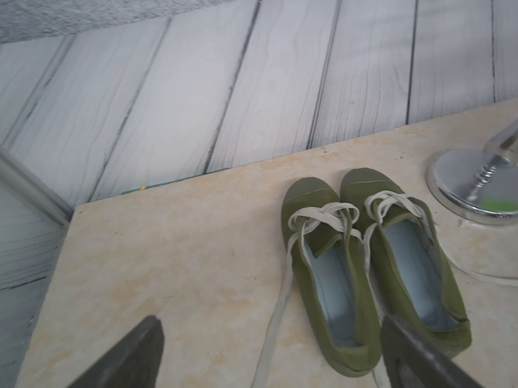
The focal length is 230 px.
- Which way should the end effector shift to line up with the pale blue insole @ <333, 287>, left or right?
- right
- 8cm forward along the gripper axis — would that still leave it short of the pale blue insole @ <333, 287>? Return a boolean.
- true
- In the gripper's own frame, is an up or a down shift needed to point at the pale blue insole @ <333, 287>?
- down
